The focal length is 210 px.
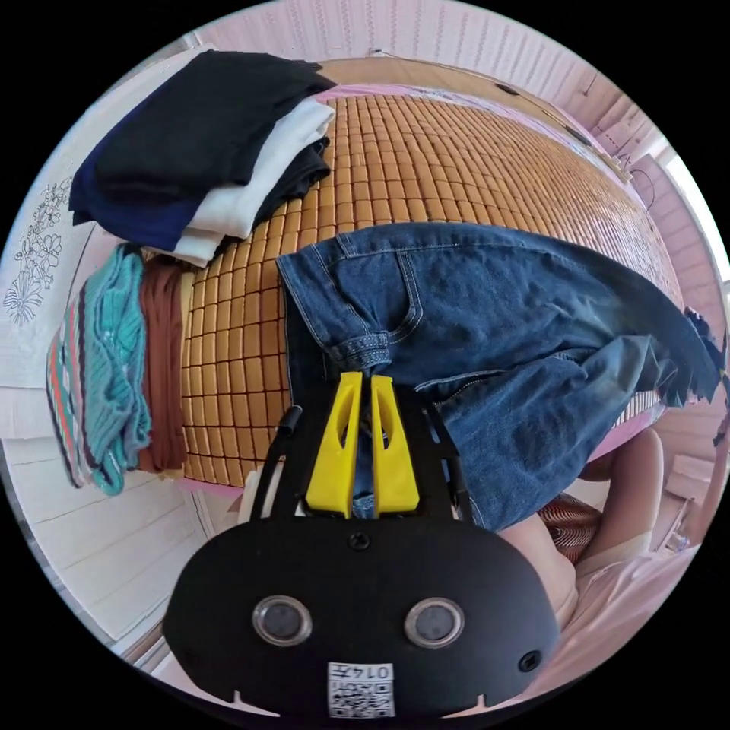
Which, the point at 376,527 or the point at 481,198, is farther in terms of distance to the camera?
the point at 481,198

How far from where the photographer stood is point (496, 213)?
23.2 cm

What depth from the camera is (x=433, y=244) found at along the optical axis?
0.667 feet

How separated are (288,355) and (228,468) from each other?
0.571ft

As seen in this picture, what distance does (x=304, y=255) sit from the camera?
210 mm

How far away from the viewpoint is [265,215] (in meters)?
0.234

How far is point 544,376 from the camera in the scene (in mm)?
195

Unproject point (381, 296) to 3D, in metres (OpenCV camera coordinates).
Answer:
(0.016, -0.078, 0.210)

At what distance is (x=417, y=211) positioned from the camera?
0.235m

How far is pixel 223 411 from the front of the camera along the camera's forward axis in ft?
0.768

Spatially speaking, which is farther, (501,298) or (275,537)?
(501,298)

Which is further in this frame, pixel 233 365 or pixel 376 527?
pixel 233 365

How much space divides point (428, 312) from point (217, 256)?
0.302 metres

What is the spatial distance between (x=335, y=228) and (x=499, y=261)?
0.206 meters

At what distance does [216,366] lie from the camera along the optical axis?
238mm

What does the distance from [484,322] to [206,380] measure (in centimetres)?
34.2

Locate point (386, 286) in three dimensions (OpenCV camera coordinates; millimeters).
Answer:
(22, -88, 209)

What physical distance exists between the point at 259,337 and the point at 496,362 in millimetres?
271

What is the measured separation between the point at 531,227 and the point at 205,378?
0.529 m

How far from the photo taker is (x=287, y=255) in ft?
0.702

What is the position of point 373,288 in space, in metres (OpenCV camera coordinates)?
(0.008, -0.085, 0.209)
